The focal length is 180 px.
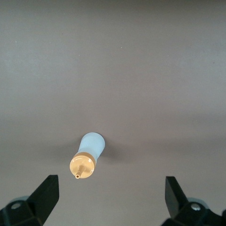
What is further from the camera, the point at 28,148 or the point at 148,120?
the point at 28,148

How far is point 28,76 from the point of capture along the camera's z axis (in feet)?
1.722

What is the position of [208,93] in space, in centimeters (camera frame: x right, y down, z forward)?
(27.1, -5.7, 49.9)

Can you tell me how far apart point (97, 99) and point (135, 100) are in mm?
107

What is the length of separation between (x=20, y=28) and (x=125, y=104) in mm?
349

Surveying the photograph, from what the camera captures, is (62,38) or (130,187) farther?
(130,187)

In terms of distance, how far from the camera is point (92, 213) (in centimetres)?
58.0

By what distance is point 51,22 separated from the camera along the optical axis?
19.59 inches

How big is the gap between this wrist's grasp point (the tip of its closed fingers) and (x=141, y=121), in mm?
371

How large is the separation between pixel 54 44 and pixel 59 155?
0.318m

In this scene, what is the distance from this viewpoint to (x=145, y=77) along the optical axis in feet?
1.654

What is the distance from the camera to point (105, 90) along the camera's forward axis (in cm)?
51.7

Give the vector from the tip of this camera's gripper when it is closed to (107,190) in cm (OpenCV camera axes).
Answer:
(-1.7, 18.0, 40.1)

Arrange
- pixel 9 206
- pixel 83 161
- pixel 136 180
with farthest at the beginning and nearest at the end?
pixel 136 180 > pixel 83 161 > pixel 9 206

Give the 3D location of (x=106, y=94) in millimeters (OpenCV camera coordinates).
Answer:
(-17, -52, 518)

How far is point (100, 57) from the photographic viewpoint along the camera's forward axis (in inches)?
19.84

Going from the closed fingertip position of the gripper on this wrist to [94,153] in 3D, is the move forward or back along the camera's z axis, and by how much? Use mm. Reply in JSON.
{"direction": "forward", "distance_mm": 260}

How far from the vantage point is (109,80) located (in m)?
0.512

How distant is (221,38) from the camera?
47.5 centimetres

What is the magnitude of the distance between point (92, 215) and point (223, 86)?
0.560 metres

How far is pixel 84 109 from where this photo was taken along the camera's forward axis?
1.736 feet

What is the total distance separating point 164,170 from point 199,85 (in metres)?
0.270

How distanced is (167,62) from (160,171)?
32.3 cm

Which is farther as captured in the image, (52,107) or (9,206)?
(52,107)

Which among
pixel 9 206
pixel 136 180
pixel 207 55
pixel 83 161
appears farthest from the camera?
pixel 136 180

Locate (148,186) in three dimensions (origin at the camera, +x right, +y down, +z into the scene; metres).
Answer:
(0.109, 0.228, 0.554)

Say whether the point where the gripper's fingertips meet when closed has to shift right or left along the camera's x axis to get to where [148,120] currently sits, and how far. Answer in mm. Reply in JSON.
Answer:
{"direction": "right", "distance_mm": 101}
